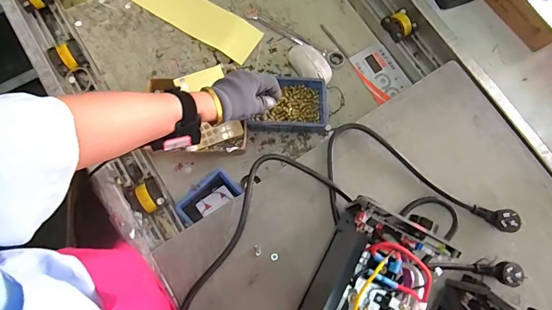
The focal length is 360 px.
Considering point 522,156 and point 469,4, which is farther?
point 469,4

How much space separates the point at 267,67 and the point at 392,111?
0.834 ft

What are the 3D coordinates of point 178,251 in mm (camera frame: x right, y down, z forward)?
(-141, 140, 531)

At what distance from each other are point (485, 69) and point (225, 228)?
0.516 metres

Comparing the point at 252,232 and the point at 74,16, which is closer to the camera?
the point at 252,232

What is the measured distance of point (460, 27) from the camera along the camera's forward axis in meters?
0.636

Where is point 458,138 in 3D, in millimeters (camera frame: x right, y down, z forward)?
(305, -28, 595)

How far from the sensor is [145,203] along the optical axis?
0.557m

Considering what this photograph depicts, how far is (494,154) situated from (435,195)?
13.0 centimetres

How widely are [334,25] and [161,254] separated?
0.530 m

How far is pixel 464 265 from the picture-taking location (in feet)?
1.777

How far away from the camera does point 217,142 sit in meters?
0.633

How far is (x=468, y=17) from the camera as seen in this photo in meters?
0.641

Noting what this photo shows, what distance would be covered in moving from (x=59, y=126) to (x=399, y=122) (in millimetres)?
487

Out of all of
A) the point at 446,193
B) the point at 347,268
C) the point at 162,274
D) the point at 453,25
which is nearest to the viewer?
the point at 347,268

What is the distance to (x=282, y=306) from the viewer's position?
518 mm

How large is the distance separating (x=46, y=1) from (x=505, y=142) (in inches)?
32.99

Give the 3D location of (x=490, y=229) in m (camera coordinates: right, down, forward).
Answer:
(0.339, 0.117, 0.568)

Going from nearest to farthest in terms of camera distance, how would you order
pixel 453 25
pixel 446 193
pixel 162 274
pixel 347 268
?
pixel 347 268, pixel 162 274, pixel 446 193, pixel 453 25

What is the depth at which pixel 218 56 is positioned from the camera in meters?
0.688

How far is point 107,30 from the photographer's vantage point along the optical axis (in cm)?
68.3

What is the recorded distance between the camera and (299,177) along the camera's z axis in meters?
0.564

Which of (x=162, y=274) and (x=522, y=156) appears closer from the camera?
(x=162, y=274)
